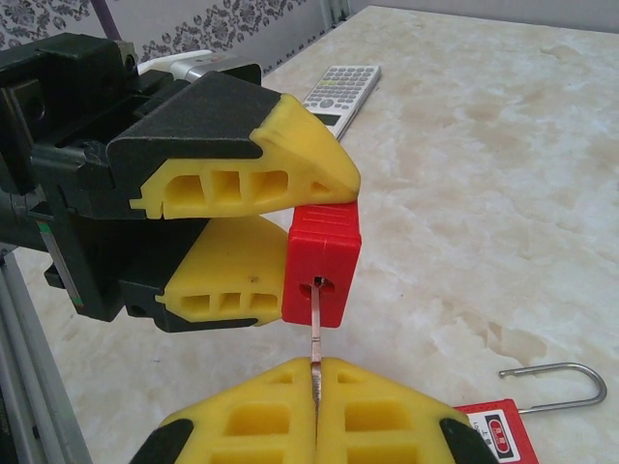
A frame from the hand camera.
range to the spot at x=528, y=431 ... 23 centimeters
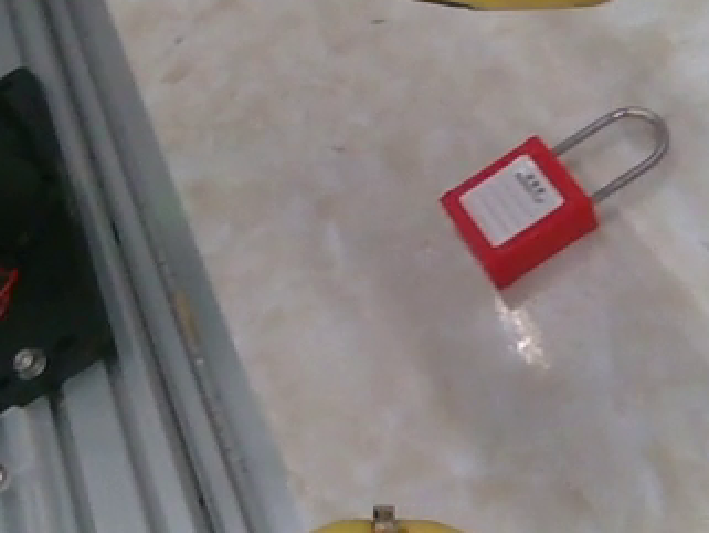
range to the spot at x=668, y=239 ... 31 centimeters
